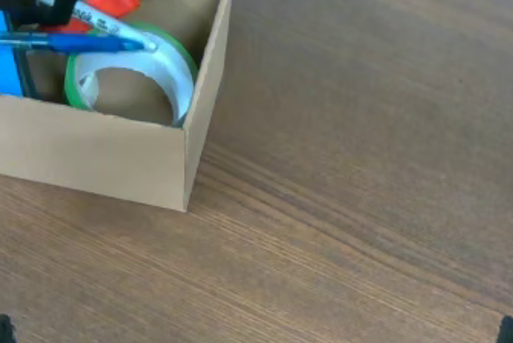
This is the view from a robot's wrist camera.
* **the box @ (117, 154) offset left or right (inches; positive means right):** -3.4
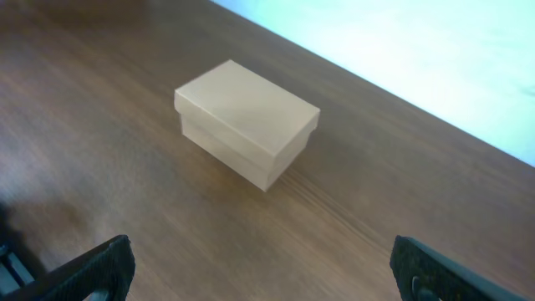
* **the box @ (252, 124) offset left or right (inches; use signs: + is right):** -0.9
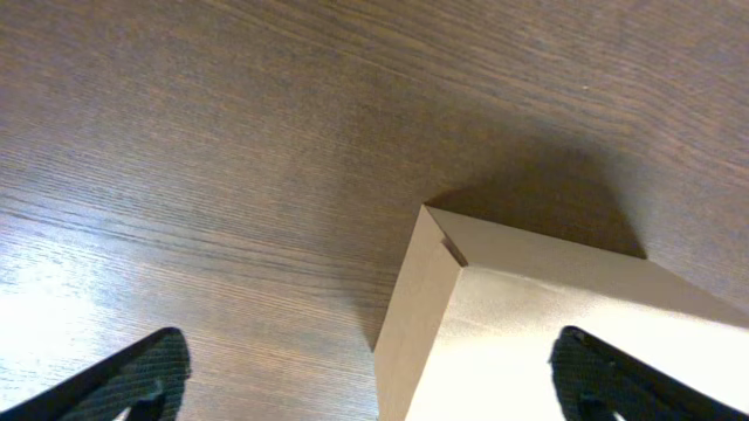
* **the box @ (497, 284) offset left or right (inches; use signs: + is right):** 2.3
